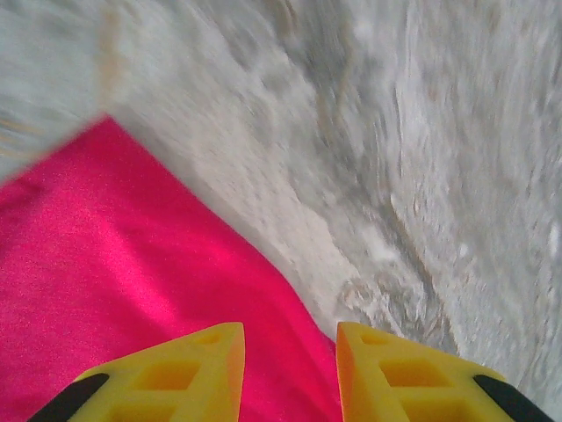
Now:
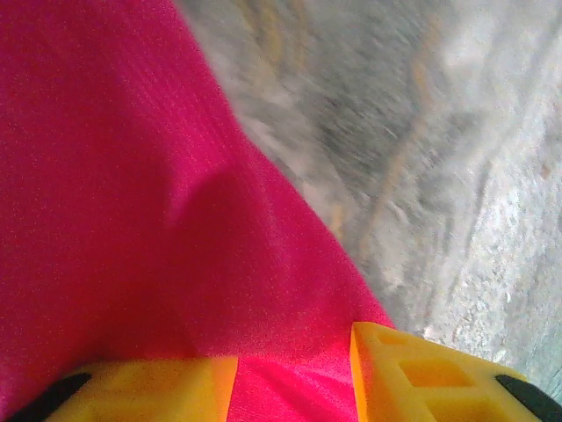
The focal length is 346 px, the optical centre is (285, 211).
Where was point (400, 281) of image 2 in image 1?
[363, 150]
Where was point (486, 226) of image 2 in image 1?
[407, 124]
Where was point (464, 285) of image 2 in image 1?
[407, 166]
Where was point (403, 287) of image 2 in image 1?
[366, 155]
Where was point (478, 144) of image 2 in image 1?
[384, 73]
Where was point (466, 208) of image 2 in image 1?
[390, 110]
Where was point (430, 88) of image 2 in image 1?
[351, 44]
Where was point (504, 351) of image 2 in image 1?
[466, 246]
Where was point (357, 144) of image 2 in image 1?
[323, 65]
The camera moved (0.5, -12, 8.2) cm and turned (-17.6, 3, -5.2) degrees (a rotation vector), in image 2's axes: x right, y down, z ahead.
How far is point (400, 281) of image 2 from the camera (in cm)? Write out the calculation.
Same point in image 1: (363, 150)
Lens distortion: small
Corrected for the turn = (363, 150) rotated by (17.6, -3, 5.2) degrees = (362, 39)
Parallax in y = 39 - 281 = -242 px
Pixels from centre = 39 - 211 = -172 px
Depth = (focal length * move down - pixels from centre * move ahead) / parallax = (346 * (-12) - (-172) * 8.2) / (-242) = (-4152 - (-1410.4)) / (-242) = -2741.6 / (-242) = 11.3 cm
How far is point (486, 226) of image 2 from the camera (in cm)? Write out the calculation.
Same point in image 1: (407, 124)
Lens distortion: small
Corrected for the turn = (407, 124) rotated by (17.6, -3, 5.2) degrees = (415, 13)
Parallax in y = 13 - 226 = -213 px
Pixels from centre = 13 - 211 = -198 px
Depth = (focal length * move down - pixels from centre * move ahead) / parallax = (346 * (-12) - (-198) * 8.2) / (-213) = (-4152 - (-1623.6)) / (-213) = -2528.4 / (-213) = 11.9 cm
